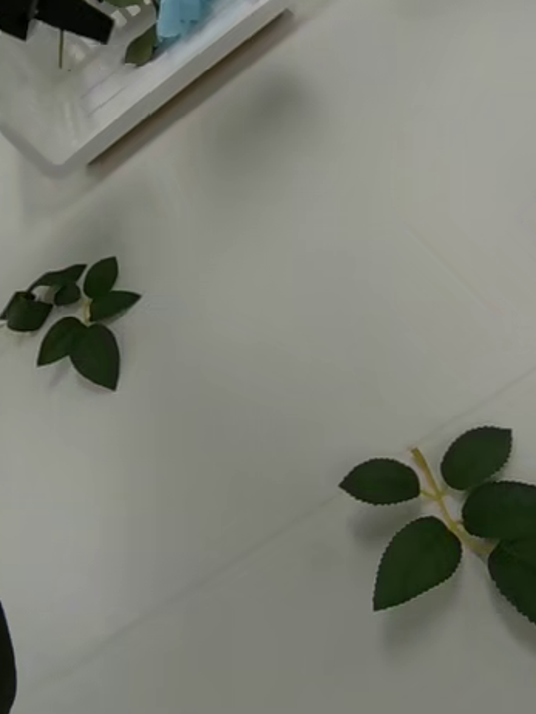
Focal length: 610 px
| which farther the surface at (x=62, y=108) or the surface at (x=383, y=642) | The surface at (x=62, y=108) |
| depth to the surface at (x=437, y=308) | 400 mm |
| the surface at (x=470, y=350) distance from lens | 376 mm |
| nearest to cam (the surface at (x=346, y=105)|the surface at (x=11, y=125)) | The surface at (x=346, y=105) |
| the surface at (x=314, y=118) depth | 557 mm |
| est. distance the surface at (x=437, y=308) to the surface at (x=383, y=642) | 203 mm |
